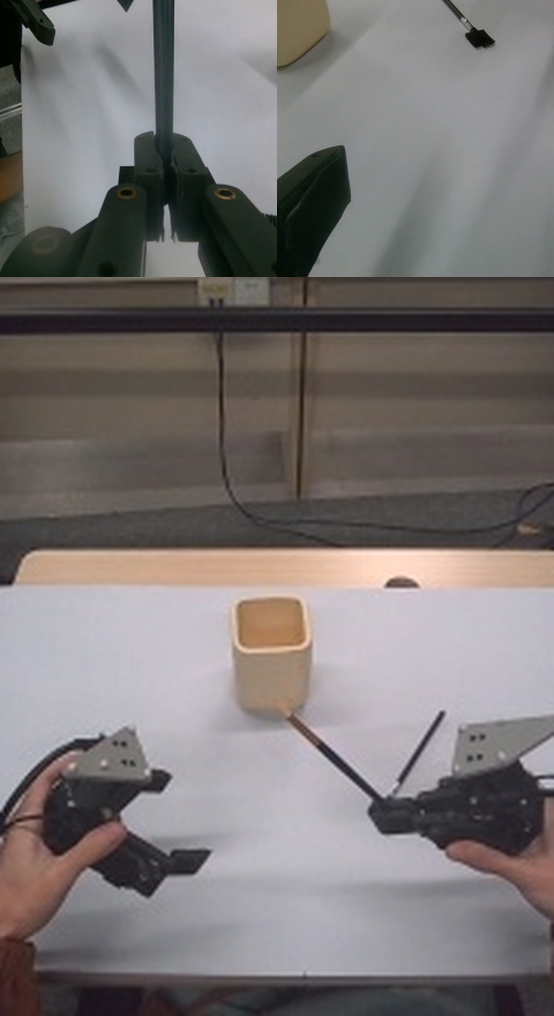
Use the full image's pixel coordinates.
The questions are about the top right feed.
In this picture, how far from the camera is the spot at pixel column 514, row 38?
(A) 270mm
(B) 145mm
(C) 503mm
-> A
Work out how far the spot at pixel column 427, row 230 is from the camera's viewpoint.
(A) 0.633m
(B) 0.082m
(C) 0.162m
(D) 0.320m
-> C
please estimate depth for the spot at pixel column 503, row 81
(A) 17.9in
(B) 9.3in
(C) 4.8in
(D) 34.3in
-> B
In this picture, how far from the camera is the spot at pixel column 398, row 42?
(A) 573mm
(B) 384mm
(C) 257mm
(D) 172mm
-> C
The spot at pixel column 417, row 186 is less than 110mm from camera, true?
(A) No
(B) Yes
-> A
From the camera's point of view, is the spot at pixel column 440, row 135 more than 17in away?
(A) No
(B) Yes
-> A
